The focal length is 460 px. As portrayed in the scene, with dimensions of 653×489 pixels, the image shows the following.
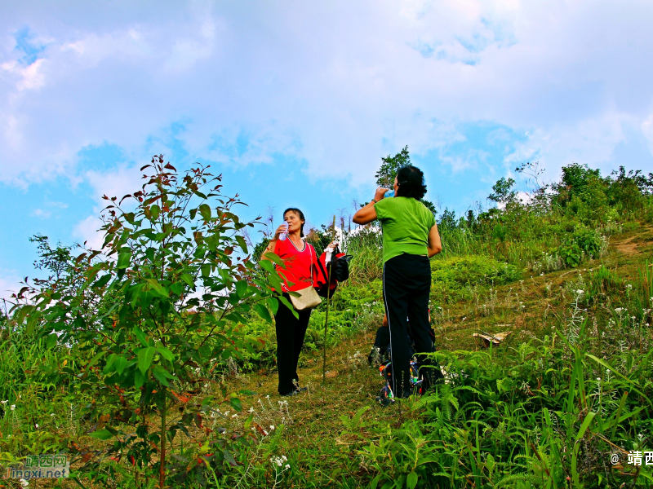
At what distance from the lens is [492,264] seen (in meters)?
8.72

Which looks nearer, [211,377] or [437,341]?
[211,377]

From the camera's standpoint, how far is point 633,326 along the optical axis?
11.8 feet

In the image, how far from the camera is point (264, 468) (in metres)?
2.65

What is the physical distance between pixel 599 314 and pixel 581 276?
147 centimetres

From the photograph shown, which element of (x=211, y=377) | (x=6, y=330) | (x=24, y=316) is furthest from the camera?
(x=6, y=330)

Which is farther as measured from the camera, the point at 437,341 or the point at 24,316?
the point at 437,341

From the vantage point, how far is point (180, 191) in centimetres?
233

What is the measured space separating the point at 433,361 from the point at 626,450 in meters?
1.72

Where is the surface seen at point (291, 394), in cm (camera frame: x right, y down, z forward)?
(-37, 162, 493)

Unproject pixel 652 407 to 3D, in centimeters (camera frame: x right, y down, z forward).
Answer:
(180, 90, 247)

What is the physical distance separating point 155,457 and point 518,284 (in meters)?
6.26

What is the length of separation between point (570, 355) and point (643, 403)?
1.46 feet

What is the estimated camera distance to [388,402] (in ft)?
12.4

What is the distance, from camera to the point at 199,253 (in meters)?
2.17

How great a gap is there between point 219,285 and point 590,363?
2.29 m

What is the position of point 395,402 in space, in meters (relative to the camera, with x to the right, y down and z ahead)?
(0.54, 1.23, 3.55)

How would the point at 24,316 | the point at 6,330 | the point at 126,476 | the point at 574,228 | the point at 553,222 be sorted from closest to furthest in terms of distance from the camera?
the point at 24,316, the point at 126,476, the point at 6,330, the point at 574,228, the point at 553,222

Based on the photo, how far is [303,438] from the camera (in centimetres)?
327

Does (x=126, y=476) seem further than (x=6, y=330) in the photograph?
No

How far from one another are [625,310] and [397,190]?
221 centimetres

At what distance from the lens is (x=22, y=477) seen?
317 centimetres

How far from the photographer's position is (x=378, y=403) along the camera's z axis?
12.8ft
